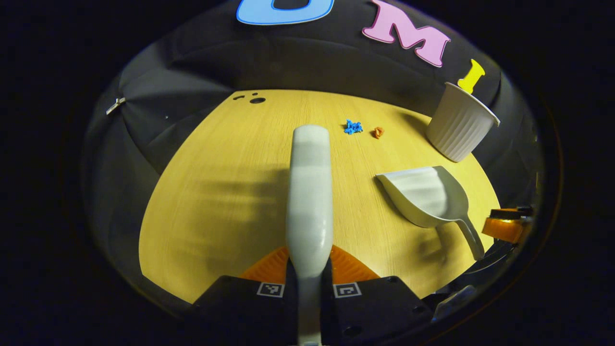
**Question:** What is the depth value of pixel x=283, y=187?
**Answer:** approximately 242 mm

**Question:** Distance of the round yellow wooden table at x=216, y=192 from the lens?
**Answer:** approximately 224 mm

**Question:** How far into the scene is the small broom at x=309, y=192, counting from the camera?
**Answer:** approximately 115 mm

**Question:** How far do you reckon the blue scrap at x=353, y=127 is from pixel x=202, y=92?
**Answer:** approximately 574 mm

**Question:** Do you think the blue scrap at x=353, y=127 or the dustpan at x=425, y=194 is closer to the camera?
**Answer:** the dustpan

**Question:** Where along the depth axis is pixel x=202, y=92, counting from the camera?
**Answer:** approximately 408 mm

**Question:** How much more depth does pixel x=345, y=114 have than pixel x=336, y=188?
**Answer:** approximately 166 mm

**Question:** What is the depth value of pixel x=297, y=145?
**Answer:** approximately 135 mm

